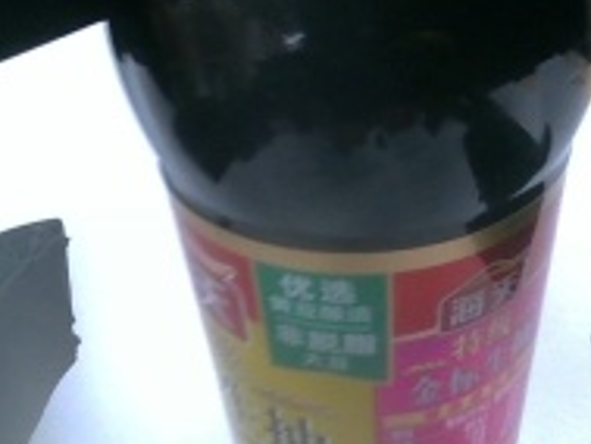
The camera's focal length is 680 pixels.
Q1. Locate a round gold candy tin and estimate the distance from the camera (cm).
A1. Not visible

